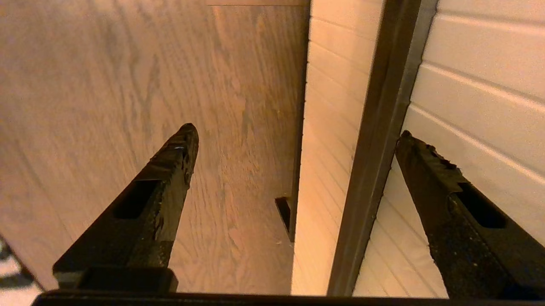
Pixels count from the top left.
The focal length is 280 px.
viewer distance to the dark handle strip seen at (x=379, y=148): 162 mm
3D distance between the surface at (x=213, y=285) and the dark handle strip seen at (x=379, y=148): 572 mm
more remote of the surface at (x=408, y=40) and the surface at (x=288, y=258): the surface at (x=288, y=258)
